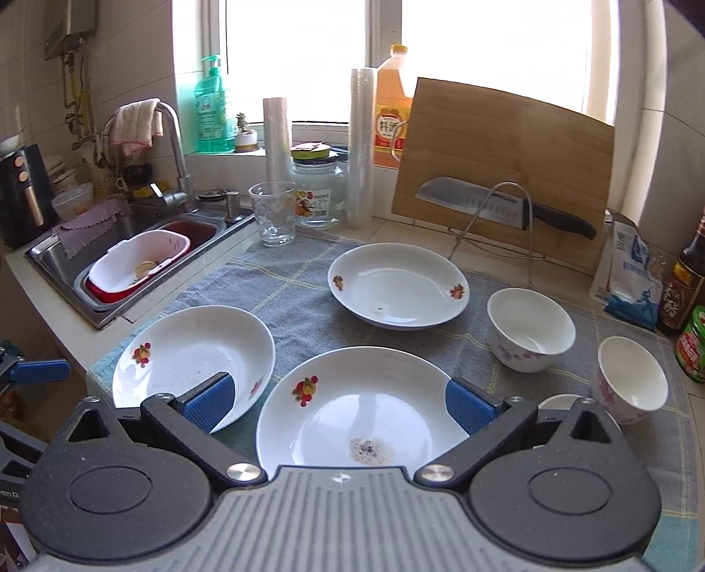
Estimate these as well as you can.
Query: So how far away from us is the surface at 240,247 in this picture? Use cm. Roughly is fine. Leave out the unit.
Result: 56
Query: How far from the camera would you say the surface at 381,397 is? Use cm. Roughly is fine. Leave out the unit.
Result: 31
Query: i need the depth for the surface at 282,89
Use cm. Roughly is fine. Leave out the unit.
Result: 74
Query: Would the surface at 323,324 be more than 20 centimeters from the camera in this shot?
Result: yes
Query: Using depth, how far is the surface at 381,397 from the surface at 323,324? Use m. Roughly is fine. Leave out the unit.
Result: 0.12
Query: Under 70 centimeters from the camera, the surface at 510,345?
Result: yes
